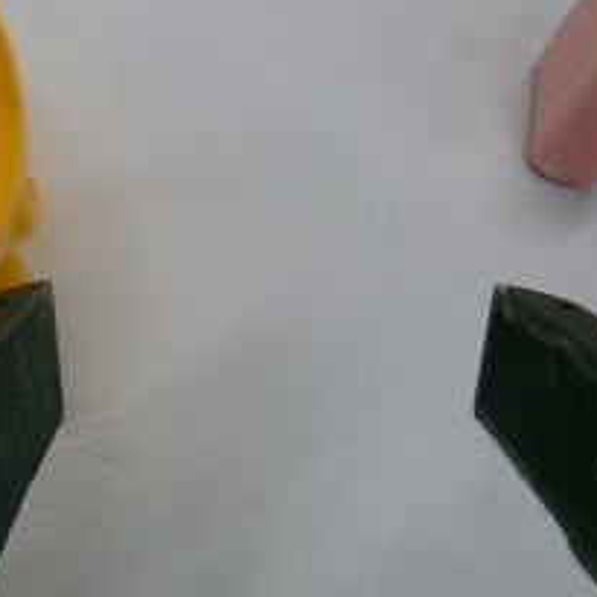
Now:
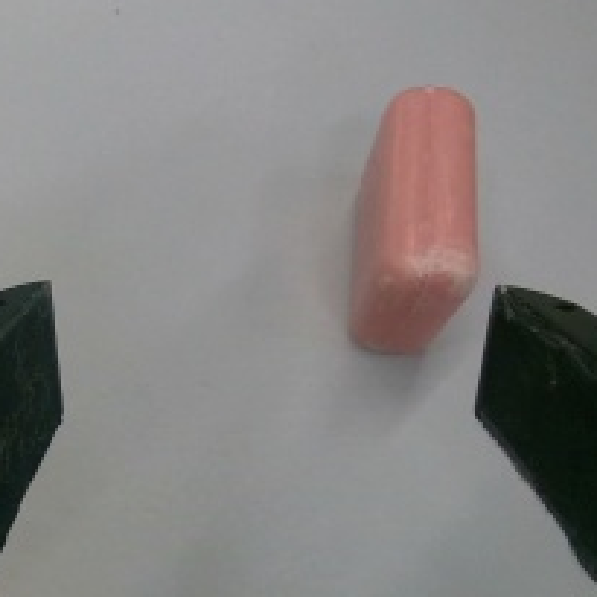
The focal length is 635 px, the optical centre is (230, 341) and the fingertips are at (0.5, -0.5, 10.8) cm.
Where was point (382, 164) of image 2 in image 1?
[593, 4]
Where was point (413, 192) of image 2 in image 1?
out of view
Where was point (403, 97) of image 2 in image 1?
out of view
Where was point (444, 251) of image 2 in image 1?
out of view
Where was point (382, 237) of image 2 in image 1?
out of view
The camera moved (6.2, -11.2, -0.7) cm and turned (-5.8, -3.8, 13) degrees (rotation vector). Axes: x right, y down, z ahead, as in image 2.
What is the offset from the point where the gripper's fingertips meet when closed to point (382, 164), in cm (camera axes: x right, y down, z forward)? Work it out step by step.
Same point in image 1: (593, 4)
Lens distortion: small
With the camera's turn undone = (593, 4) rotated by (5.8, 3.8, -13) degrees = (575, -187)
Parallax in y = -187 - 164 = -351 px
Pixels from centre = -187 - 341 = -528 px
Depth = (focal length × move down - pixels from centre × move ahead) / parallax = (635 × (-11.2) - (-528) × (-0.7)) / (-351) = (-7112 - 369.6) / (-351) = -7481.6 / (-351) = 21.3 cm
Right of the camera = (x - centre x) × depth / focal length = (382 - 230) × 21.3 / 635 = 5.1 cm
Down from the camera = (y - centre y) × depth / focal length = (164 - 341) × 21.3 / 635 = -5.9 cm
Offset = (right, down, depth) - fingertips = (5.1, -5.9, 21.3) - (0.5, -0.5, 10.8) = (4.6, -5.4, 10.5) cm
Would the fingertips close on that exact spot? no
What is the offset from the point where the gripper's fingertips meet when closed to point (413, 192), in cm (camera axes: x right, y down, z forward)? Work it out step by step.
Same point in image 1: out of view, so can't triangulate
Estimated depth ≈ 18.8 cm
Right of the camera = (x - centre x) × depth / focal length = (413 - 230) × 18.8 / 635 = 5.4 cm
Down from the camera = (y - centre y) × depth / focal length = (192 - 341) × 18.8 / 635 = -4.4 cm
Offset = (right, down, depth) - fingertips = (5.4, -4.4, 18.8) - (0.5, -0.5, 10.8) = (4.9, -3.9, 8.0) cm
Would the fingertips close on that exact spot? no
